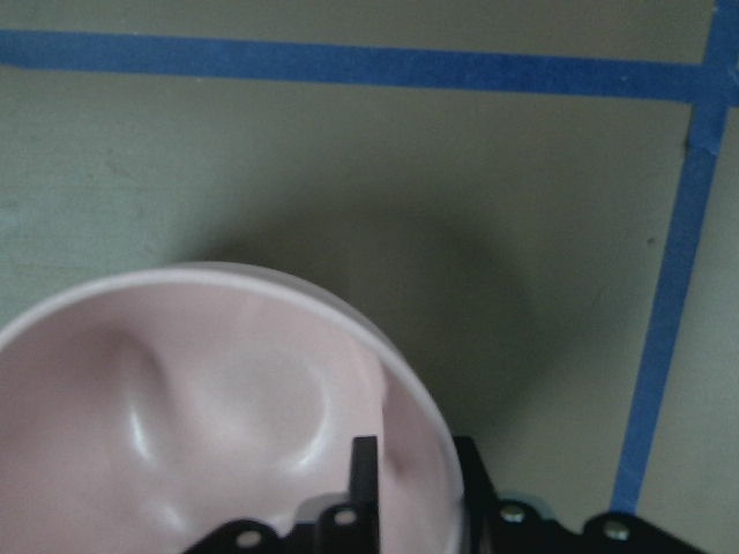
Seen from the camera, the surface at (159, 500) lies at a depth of 0.161 m.
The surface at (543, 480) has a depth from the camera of 0.183 m.
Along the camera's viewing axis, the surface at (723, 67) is 0.146 m out.
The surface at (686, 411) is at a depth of 0.176 m.
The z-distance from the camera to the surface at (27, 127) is 0.149 m.
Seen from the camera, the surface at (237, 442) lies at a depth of 0.169 m.
